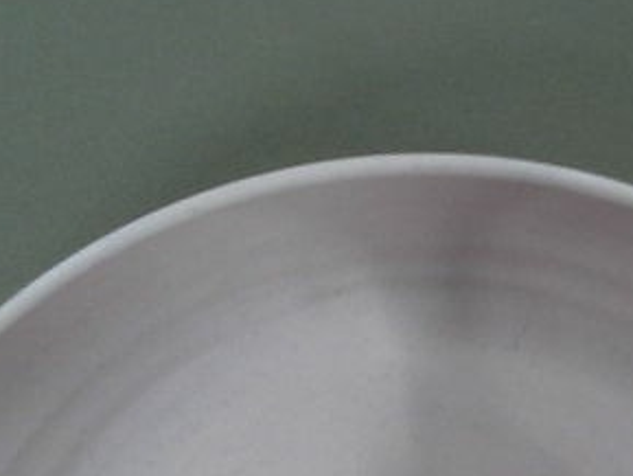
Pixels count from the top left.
Estimate depth: the surface at (200, 71).
A: 0.393 meters
B: 0.181 meters
B
Estimate depth: the surface at (564, 354).
A: 0.045 meters
B: 0.165 meters
C: 0.086 meters
B
Estimate depth: the surface at (474, 356).
A: 0.168 meters
B: 0.362 meters
C: 0.780 meters
A
